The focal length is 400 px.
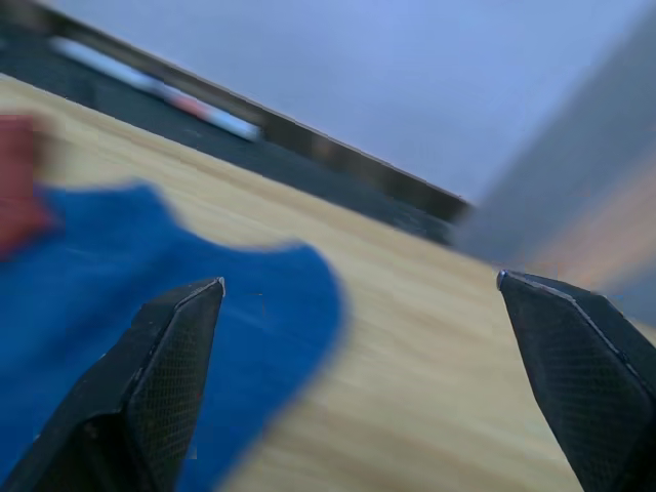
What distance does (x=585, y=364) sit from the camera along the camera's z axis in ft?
0.228

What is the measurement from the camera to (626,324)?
0.069 metres

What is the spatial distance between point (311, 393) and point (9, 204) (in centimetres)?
18.8

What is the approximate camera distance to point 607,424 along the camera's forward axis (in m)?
0.065

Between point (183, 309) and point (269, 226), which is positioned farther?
point (269, 226)

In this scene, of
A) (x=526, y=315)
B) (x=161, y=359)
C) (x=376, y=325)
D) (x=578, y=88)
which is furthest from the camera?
(x=578, y=88)

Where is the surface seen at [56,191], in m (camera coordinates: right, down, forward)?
(-0.154, -0.030, 0.224)

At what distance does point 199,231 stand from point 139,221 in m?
0.033

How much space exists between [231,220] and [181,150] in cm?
6.9

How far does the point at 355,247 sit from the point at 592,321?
0.617 ft

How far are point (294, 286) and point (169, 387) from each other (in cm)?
15.8

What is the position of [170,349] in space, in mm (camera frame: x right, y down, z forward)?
(-28, 19, 70)

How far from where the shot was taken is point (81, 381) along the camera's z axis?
61 millimetres

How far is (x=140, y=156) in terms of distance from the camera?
0.255 m

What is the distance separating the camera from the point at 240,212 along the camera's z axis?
24.8 cm

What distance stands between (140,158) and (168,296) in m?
0.204

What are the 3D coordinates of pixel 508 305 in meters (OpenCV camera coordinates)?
(0.046, 0.016, 0.101)

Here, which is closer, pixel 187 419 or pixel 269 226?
pixel 187 419

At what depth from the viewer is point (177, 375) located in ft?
0.240

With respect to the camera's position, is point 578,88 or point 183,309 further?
point 578,88

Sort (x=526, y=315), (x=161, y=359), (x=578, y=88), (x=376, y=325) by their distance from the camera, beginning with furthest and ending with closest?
1. (x=578, y=88)
2. (x=376, y=325)
3. (x=526, y=315)
4. (x=161, y=359)

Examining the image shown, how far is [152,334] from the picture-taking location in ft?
0.226

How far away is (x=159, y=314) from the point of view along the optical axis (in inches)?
2.92
